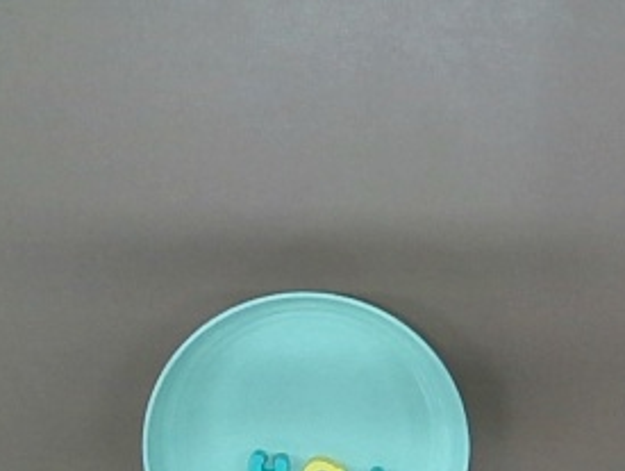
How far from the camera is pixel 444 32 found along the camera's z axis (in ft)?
1.712

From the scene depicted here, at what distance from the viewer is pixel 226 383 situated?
55.7 cm

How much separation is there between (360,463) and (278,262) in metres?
0.137

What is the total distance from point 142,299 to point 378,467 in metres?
0.182

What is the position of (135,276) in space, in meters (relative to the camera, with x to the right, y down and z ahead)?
(-0.108, 0.025, 0.557)

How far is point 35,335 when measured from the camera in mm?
567

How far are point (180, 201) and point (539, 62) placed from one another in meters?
0.234

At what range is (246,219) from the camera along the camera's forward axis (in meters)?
0.547

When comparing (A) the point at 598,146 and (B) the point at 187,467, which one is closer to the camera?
(A) the point at 598,146

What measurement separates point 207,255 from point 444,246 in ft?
0.478

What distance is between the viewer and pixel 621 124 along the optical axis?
0.522 metres

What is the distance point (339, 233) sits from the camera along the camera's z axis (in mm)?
544

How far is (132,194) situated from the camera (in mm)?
549

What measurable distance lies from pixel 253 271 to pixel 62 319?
0.123 m

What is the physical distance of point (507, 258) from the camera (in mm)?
540

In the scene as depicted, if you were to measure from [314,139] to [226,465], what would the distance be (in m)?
0.212

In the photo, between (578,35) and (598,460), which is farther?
(598,460)

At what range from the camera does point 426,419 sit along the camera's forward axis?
54.9 centimetres

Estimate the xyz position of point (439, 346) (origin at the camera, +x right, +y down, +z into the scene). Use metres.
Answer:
(0.081, 0.070, 0.551)

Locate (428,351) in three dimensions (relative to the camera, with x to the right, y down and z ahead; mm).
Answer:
(70, 69, 525)
